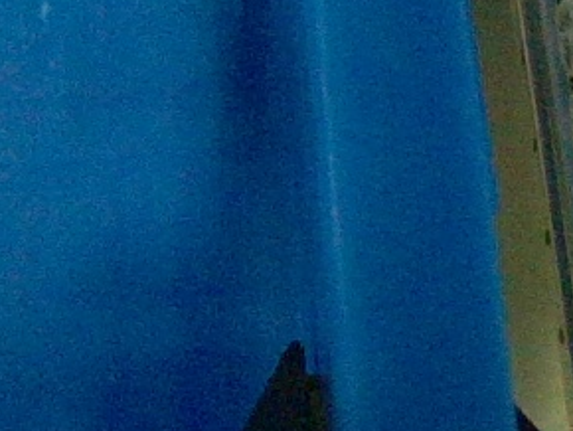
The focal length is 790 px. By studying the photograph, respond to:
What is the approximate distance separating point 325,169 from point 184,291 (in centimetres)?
15.4

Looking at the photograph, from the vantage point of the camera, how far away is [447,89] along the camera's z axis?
0.07 m

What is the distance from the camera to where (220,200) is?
235 mm

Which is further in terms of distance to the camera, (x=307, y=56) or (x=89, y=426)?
(x=89, y=426)

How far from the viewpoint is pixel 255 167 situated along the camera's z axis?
0.24 meters

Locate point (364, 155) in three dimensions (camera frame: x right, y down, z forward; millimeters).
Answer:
(7, -6, 73)

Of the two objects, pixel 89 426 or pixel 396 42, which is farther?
pixel 89 426

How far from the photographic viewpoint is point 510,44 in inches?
11.77

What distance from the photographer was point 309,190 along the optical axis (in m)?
0.08

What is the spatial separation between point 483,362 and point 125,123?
17.7cm

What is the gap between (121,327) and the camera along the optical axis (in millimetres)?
214

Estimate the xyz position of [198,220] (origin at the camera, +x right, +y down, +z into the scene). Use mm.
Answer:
(-25, 1, 232)

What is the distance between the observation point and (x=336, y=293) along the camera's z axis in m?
0.07

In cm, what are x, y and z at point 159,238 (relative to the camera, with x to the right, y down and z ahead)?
(-3.6, 0.6, 23.0)

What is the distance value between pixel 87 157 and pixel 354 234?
6.69 inches

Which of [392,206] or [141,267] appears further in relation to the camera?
[141,267]

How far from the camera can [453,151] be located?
0.240 feet

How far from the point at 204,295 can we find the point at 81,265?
3.5 cm

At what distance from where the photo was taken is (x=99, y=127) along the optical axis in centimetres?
23.1

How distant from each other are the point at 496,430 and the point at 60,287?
16.8cm
